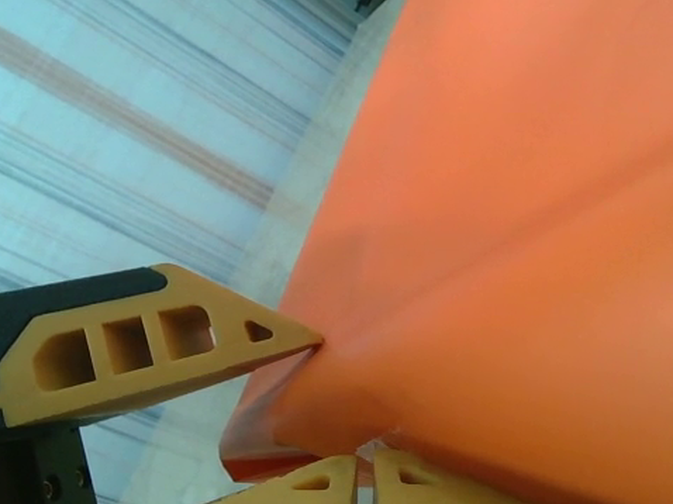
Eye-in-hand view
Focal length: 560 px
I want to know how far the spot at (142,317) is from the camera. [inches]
4.6 in

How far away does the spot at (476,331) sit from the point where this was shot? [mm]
64 mm

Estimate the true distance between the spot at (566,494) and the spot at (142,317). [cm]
8.9 cm

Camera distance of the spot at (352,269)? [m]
0.134 m

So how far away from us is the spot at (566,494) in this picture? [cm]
5.8 cm

